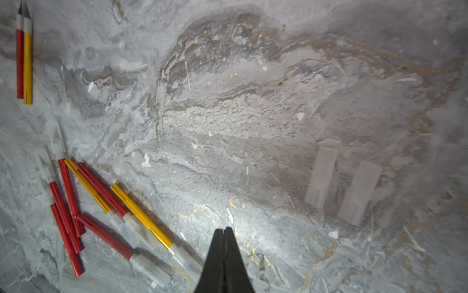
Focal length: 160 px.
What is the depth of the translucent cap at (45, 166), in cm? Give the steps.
Real span ≈ 4.8 cm
Edges: (39, 149), (51, 182)
Span in the image = sqrt((51 - 39)^2 + (182 - 149)^2) = 35 px
Depth = focal length * real span / span in the image = 160 * 4.8 / 35 = 21.9 cm
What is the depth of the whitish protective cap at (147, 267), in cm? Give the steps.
Real span ≈ 4.9 cm
Edges: (131, 257), (169, 282)
Span in the image = sqrt((169 - 131)^2 + (282 - 257)^2) = 45 px
Depth = focal length * real span / span in the image = 160 * 4.9 / 45 = 17.4 cm
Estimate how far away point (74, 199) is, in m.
0.216
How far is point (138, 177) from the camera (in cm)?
18.5
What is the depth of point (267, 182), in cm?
13.9
